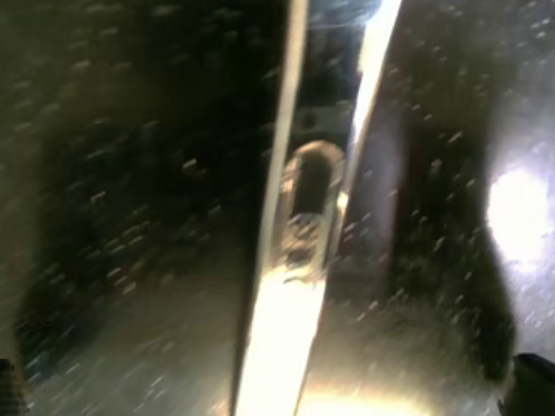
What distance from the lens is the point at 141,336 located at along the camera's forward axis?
9.5cm

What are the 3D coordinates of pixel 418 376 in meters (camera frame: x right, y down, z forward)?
(0.028, 0.033, 0.101)

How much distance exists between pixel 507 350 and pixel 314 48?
2.70 inches

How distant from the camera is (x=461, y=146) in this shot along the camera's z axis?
8.5 centimetres

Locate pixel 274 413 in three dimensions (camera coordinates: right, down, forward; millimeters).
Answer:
(-1, 42, 102)

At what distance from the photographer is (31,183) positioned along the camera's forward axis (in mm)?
84

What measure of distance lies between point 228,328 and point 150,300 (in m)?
0.016

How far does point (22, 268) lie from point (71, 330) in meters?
0.015

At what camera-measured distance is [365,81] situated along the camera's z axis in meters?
0.081

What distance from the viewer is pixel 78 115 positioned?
0.263ft

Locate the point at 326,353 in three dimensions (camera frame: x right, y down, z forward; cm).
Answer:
(0.9, 2.8, 9.8)

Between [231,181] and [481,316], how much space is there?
5.4 centimetres

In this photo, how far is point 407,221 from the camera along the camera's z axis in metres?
0.089

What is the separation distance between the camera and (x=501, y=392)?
0.103m

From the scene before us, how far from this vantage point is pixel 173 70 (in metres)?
0.078

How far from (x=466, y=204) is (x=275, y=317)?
0.130ft

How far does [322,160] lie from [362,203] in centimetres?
1.1

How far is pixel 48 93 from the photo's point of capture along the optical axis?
7.9cm
